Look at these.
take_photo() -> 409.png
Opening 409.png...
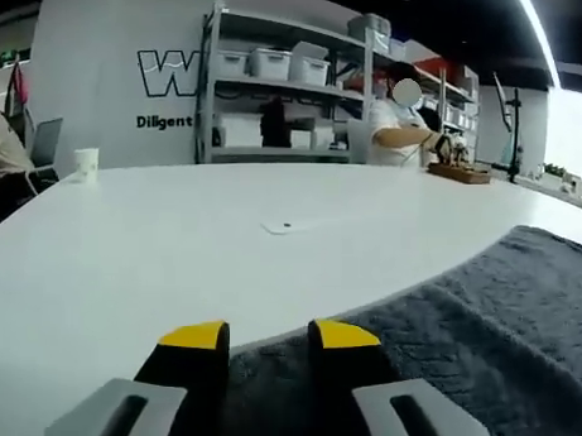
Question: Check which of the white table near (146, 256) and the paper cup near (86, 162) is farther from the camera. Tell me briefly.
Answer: Probably the paper cup.

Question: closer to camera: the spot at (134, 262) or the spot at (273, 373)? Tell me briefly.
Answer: The spot at (273, 373), I think.

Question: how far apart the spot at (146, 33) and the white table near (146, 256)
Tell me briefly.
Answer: roughly 2.551 m

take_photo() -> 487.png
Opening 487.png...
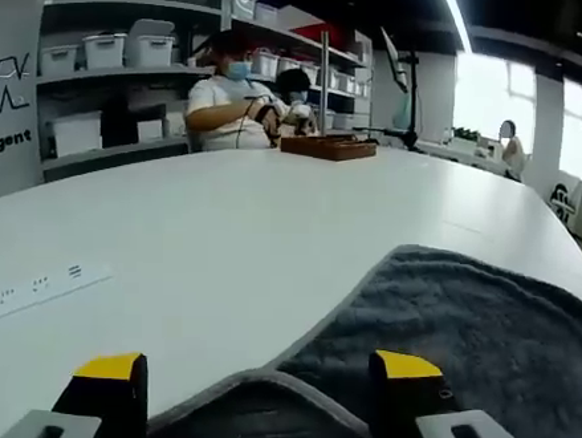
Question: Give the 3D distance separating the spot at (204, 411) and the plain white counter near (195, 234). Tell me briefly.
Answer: roughly 0.245 m

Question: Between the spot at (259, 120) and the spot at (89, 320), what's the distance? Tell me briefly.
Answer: It comes to 0.986 m.

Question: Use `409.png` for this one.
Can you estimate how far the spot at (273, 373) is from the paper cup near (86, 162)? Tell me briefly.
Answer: roughly 0.662 m

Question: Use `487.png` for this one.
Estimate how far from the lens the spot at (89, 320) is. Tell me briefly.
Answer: Somewhere near 0.166 m.

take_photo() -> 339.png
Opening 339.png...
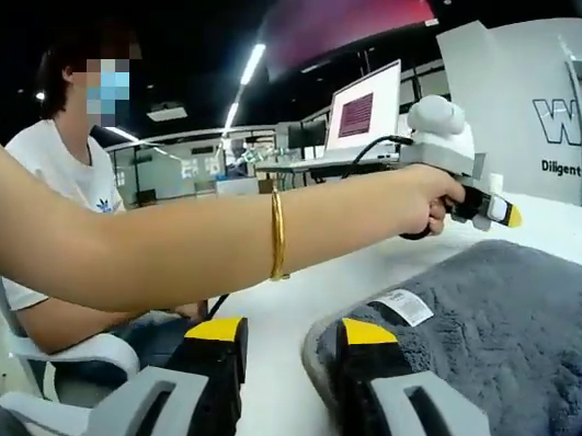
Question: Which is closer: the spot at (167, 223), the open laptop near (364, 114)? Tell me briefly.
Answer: The spot at (167, 223) is closest.

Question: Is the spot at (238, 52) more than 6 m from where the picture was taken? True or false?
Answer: False

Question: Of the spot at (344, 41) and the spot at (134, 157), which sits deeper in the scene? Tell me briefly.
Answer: The spot at (134, 157) is further.

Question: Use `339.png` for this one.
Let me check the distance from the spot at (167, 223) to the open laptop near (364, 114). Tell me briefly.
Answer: The distance is about 0.587 m.

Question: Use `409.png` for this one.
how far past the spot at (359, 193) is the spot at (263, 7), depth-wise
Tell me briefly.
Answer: That's about 1.568 m.

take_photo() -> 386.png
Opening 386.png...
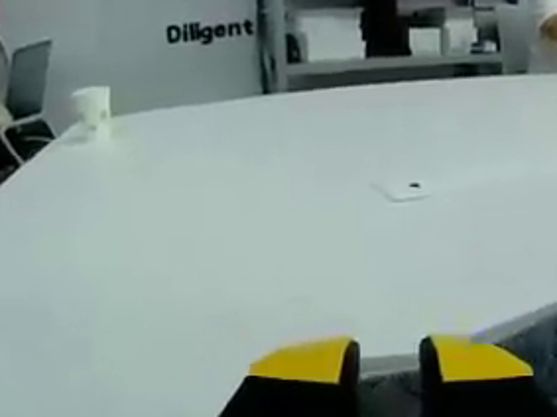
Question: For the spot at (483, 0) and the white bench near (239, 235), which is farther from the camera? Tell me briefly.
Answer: The spot at (483, 0) is the farther one.

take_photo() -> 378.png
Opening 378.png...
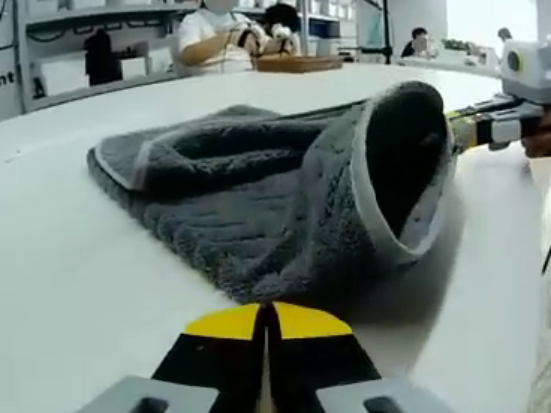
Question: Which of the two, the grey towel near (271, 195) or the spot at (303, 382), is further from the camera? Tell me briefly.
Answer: The grey towel near (271, 195) sits farther back.

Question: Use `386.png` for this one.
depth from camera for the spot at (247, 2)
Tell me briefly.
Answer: About 2.310 m from the camera.

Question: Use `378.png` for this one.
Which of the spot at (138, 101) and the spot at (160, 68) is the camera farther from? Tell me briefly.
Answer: The spot at (160, 68) lies farther out.

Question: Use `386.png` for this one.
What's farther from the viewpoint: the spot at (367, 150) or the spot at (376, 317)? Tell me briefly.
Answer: The farther one is the spot at (367, 150).

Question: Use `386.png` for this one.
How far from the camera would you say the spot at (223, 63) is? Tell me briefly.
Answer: About 2.433 m from the camera.

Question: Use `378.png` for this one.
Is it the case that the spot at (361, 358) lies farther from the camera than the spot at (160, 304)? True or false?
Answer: False

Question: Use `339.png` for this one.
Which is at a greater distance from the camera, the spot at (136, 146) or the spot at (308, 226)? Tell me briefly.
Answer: The spot at (136, 146) is farther.

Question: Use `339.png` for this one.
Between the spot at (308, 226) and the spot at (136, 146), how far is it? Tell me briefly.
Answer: 6.580 m or so.

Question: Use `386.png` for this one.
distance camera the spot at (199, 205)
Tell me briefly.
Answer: Around 0.372 m.

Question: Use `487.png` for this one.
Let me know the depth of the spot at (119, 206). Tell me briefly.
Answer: 0.406 m from the camera.

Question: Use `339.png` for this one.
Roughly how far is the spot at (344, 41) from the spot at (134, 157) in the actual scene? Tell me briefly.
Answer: 6.290 m

